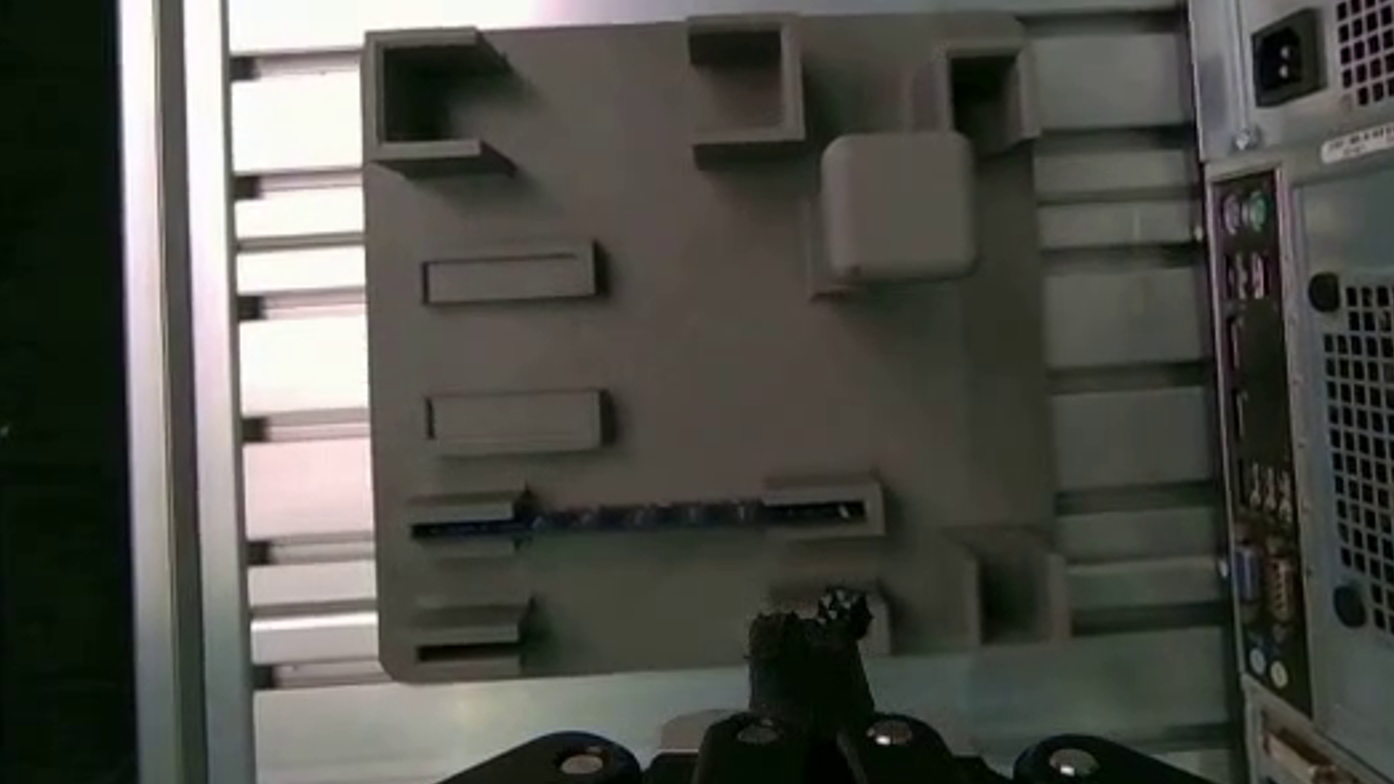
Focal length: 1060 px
Any idea how wide the pale grey moulded tray is? -> 218 mm.
What's the distance to the pale grey moulded tray from the camera position? -> 339 mm.
